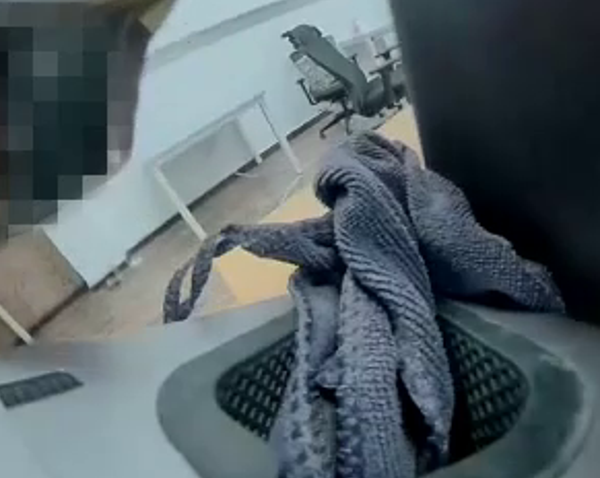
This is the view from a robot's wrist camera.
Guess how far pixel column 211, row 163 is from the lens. Its depth is about 3.19 m.
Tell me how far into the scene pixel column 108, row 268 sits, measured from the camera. About 2.89 m from the camera.
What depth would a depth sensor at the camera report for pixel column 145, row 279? About 2.54 m from the camera.
